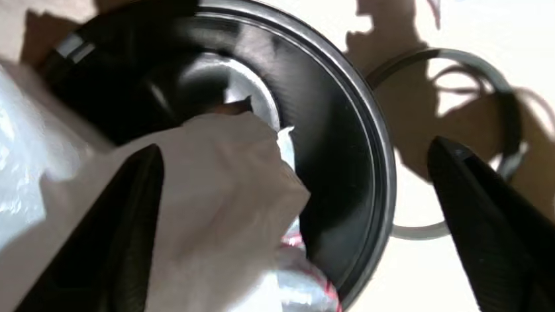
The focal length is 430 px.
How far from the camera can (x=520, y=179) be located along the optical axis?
2.038 feet

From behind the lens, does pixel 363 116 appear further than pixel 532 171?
No

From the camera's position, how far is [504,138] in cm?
60.3

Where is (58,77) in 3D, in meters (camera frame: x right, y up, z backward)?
(-0.128, 0.046, -0.249)

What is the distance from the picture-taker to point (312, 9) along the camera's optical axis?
523 millimetres

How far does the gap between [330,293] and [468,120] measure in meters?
0.38

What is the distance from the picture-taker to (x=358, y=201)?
322mm

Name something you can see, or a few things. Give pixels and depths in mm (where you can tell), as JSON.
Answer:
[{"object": "black bin", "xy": [350, 130], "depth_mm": 311}, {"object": "grey hoop", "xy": [416, 232]}, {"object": "new bag", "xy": [218, 195]}]

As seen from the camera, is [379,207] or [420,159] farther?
[420,159]

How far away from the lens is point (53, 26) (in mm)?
476

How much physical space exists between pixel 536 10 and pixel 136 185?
616mm

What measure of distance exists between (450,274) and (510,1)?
0.38m

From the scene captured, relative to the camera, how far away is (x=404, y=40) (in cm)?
55.1

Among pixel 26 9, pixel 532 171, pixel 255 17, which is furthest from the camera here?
pixel 532 171

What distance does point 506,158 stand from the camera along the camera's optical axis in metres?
0.60

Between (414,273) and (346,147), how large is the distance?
0.38 m

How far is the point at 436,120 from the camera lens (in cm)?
58.0

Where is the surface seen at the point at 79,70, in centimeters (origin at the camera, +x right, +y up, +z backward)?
(-11.9, 5.1, -25.7)
